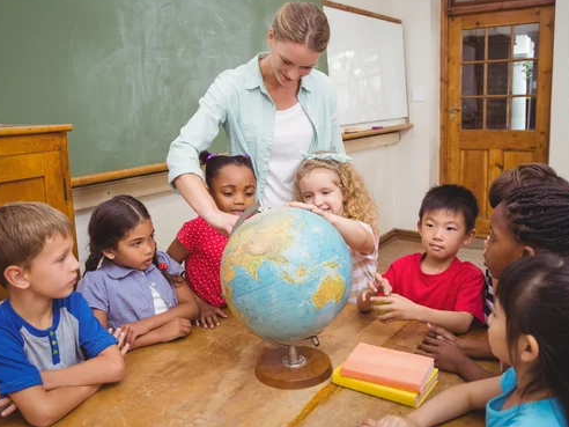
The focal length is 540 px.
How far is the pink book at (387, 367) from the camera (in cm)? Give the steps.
Edge pixels: (346, 358), (429, 377)
True size ≈ 23.9 cm
Size in pixels = √((429 − 346)² + (377 − 358)²) = 85 px
Distance from the camera = focal length × true size / size in pixels = 540 × 23.9 / 85 = 151.8 cm
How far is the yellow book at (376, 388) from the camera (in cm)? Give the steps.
Edge pixels: (331, 382), (436, 384)
True size ≈ 28.8 cm
Size in pixels = √((436 − 331)² + (384 − 382)²) = 105 px
Distance from the camera = focal length × true size / size in pixels = 540 × 28.8 / 105 = 148.1 cm
